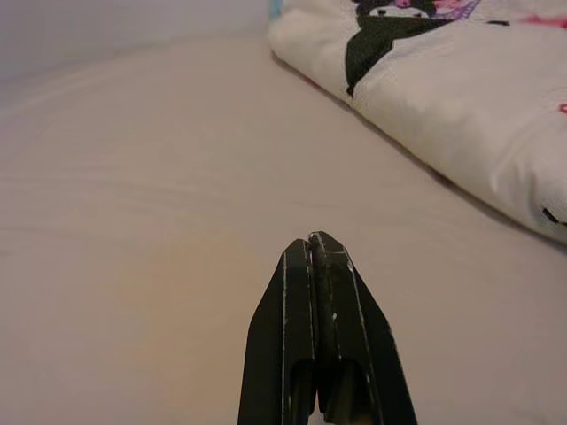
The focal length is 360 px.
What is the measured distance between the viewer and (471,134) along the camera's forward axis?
1.175ft

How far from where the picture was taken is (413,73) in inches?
16.84

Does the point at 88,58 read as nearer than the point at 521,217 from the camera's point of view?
No

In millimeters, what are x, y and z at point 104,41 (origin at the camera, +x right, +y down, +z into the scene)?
(-458, -434, 920)

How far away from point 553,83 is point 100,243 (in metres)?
0.49

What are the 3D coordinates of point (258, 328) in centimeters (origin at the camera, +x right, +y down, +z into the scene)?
(-0.5, 2.3, 7.3)

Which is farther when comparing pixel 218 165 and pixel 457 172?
pixel 218 165

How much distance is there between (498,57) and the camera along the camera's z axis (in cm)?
40.0

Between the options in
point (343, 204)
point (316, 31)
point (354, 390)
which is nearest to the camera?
point (354, 390)

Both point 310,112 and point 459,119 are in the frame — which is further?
point 310,112

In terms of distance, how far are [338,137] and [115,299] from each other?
329mm

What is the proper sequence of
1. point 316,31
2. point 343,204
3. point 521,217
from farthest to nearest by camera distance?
point 316,31 > point 343,204 > point 521,217

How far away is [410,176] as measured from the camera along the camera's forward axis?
418 mm

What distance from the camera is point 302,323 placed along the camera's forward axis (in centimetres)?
7.1

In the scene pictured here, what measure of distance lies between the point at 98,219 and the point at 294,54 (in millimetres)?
420

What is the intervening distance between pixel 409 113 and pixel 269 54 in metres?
0.44

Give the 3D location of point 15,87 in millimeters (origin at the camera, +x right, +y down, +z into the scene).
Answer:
(-632, -294, 857)

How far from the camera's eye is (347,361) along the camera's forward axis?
0.06m

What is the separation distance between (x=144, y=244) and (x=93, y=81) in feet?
2.03

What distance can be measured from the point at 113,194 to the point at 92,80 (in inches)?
20.17

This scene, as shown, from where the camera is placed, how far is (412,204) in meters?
0.38

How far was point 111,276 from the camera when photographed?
349mm

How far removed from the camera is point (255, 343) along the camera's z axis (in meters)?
0.07
